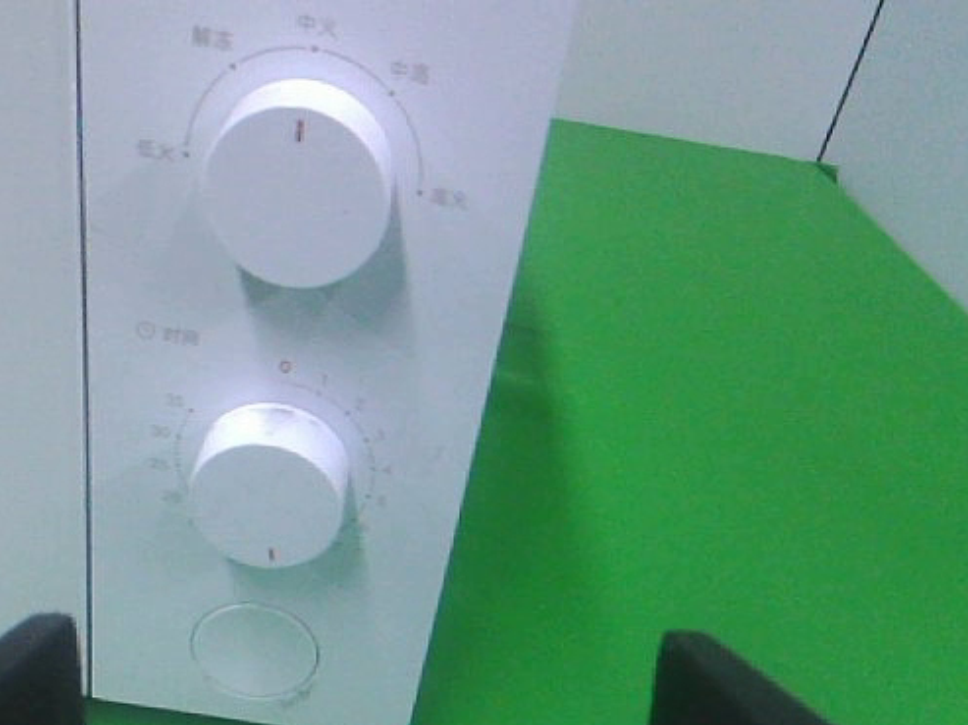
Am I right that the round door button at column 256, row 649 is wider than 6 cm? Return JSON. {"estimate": false}
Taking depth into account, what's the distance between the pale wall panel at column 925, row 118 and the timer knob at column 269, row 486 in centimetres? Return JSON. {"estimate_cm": 74.4}
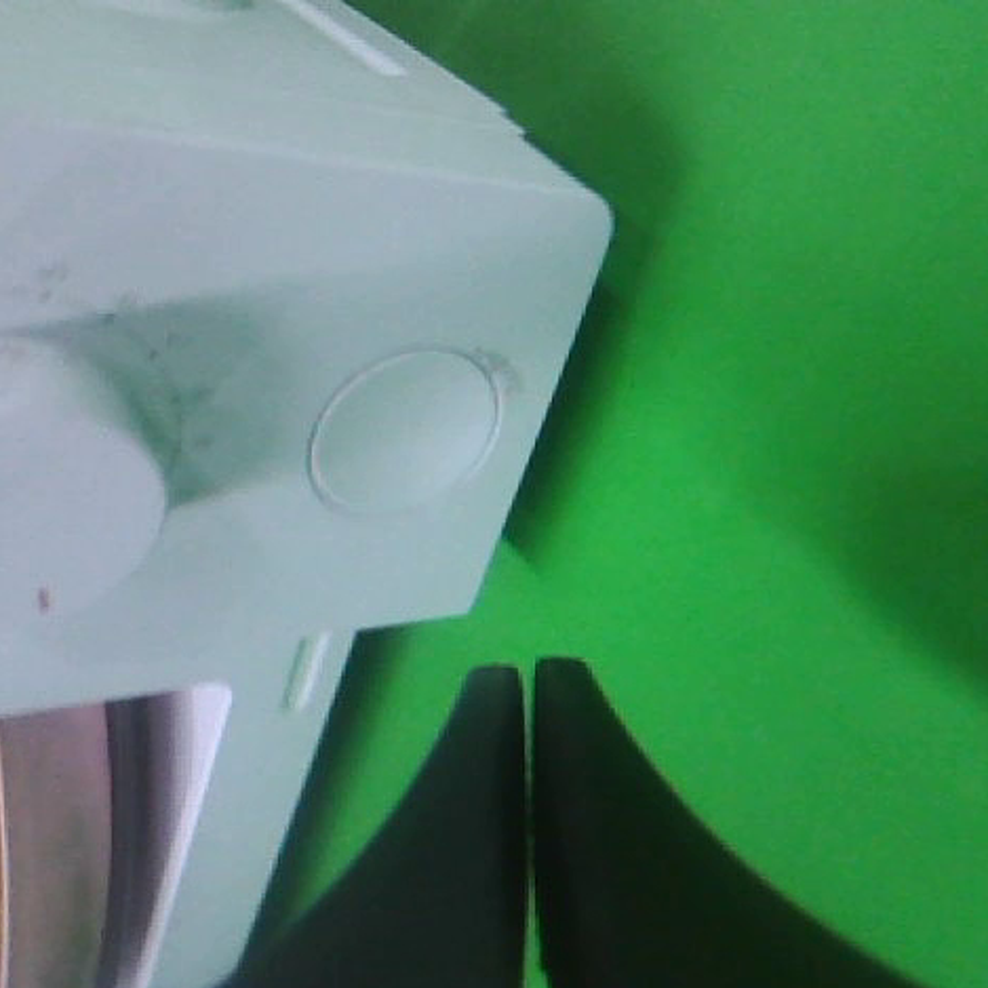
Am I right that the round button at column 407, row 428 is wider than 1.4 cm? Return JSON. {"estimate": true}
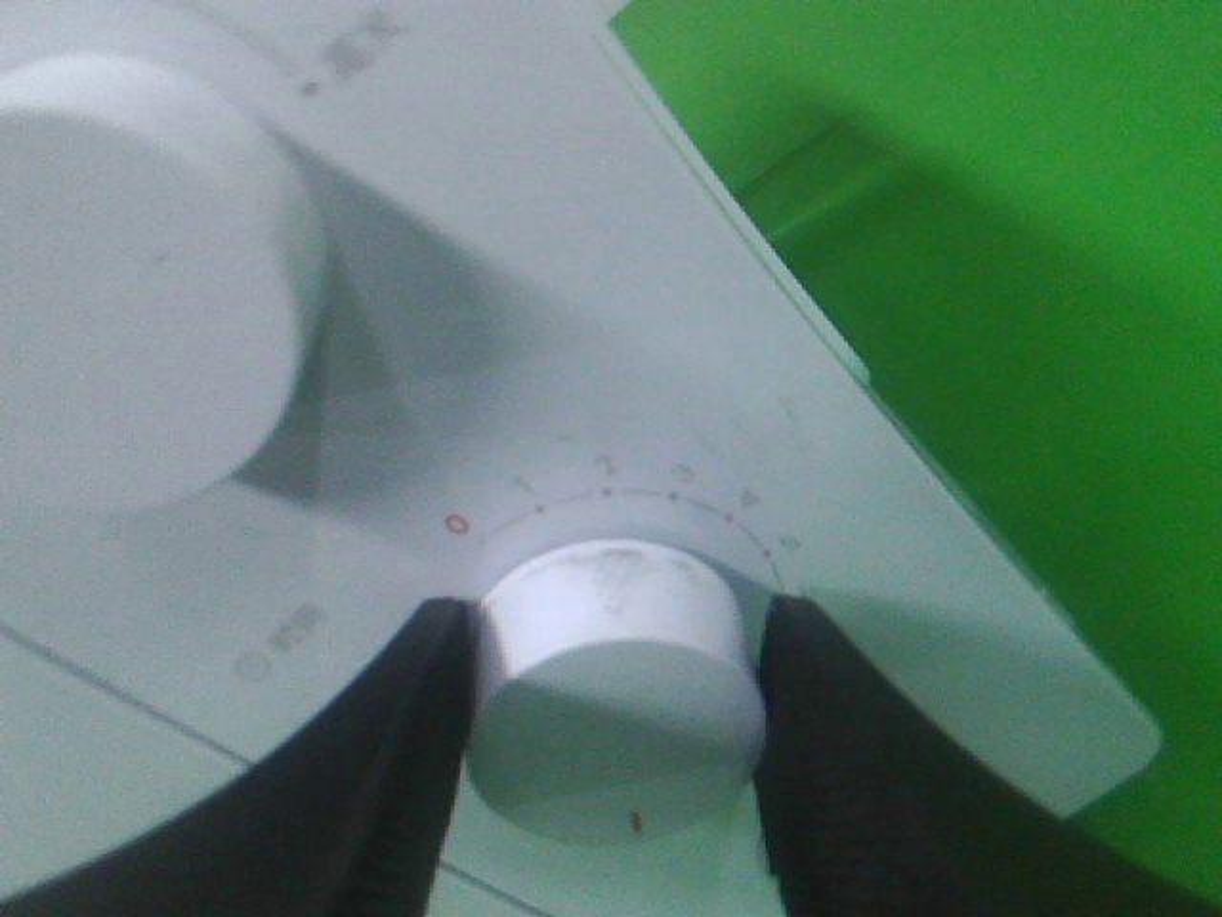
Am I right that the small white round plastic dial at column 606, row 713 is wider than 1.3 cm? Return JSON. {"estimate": true}
